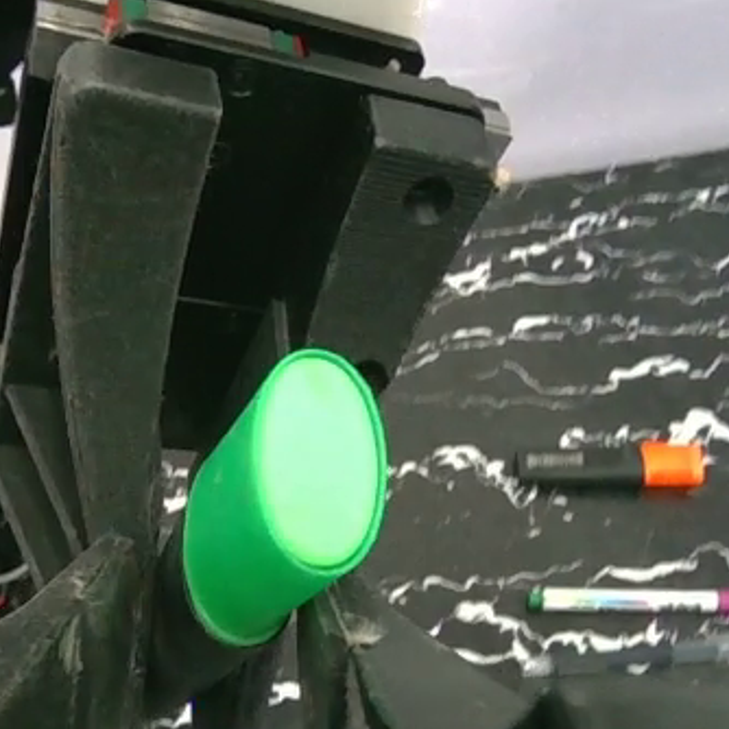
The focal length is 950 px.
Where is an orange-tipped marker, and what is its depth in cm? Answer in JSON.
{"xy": [660, 465], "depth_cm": 55.4}
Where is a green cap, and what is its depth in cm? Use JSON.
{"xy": [287, 505], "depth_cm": 9.8}
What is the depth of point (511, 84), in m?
0.708
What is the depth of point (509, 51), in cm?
68.6
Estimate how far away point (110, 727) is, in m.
0.140
